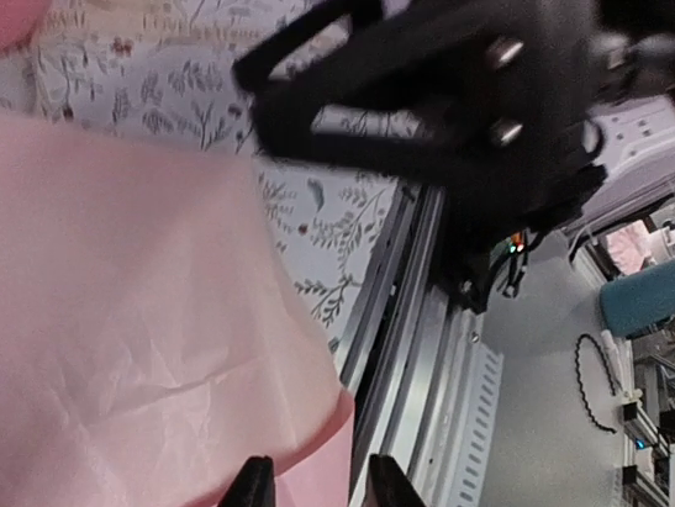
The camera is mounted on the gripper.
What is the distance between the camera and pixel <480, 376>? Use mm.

It's about 349 mm away.

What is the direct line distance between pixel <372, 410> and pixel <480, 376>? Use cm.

It comes to 13.1 cm.

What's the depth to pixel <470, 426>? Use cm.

Close to 31.8 cm.

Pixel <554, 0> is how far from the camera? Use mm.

It's about 76 mm away.

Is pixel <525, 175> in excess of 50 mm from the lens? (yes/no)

Yes

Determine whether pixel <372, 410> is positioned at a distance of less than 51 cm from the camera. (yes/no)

Yes

